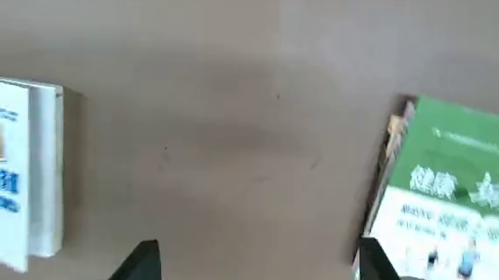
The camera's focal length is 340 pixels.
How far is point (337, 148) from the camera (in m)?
0.436
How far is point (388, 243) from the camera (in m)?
0.416
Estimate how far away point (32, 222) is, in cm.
45.3
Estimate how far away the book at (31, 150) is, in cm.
46.9
